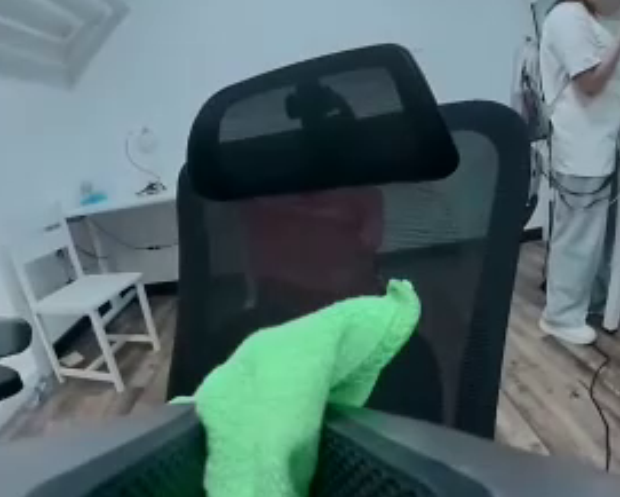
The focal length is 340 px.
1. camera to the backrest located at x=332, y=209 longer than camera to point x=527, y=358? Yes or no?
No.
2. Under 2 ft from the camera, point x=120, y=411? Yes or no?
No.
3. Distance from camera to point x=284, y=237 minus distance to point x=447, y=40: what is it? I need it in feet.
Around -5.1 ft.
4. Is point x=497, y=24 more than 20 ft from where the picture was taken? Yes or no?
No.
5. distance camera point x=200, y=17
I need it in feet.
Around 6.1 ft.
